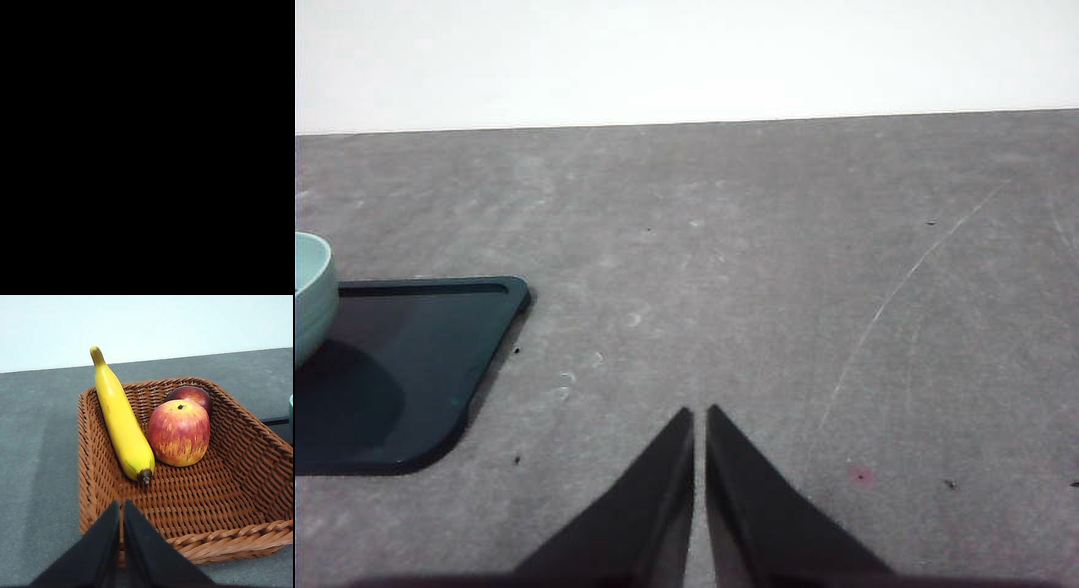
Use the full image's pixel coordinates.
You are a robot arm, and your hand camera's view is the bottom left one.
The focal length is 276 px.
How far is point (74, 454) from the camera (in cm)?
37.0
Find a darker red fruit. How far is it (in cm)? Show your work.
Pixel: (190, 394)
Edges: (171, 391), (210, 401)
Apparent size = √((210 − 171)² + (401 − 391)²) = 40 px
True size ≈ 5.0 cm
Distance = focal length × true size ÷ apparent size = 276 × 5.0 ÷ 40 = 34.5 cm
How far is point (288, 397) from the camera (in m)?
0.489
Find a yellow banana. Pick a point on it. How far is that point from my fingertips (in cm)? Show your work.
Where the fingertips would meet: pixel (123, 508), depth ≈ 12.3 cm
Yellow banana: pixel (122, 420), depth ≈ 33.0 cm
Forward = object depth − fingertip depth = 33.0 − 12.3 = 20.7 cm
Right of the fingertips ≈ 0.0 cm
Down from the fingertips ≈ -5.5 cm
Distance = √(forward² + right² + down²) = √(20.7² + 0.0² + (-5.5)²) = 21.4 cm
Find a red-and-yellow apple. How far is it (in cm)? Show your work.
Pixel: (179, 431)
Edges: (178, 400), (178, 466)
Apparent size = 466 − 400 = 66 px
True size ≈ 7.5 cm
Distance = focal length × true size ÷ apparent size = 276 × 7.5 ÷ 66 = 31.4 cm
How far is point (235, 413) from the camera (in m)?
0.329
